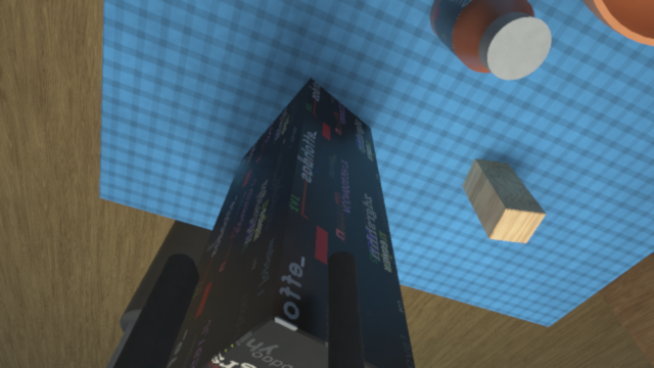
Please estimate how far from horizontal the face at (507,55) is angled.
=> 0 deg
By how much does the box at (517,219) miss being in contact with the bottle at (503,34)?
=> 109 mm
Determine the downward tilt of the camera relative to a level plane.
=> 54 deg
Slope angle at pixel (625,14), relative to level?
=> 69 deg
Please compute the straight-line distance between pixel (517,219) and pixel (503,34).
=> 156 mm
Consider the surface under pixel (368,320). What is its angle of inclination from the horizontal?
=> 90 deg
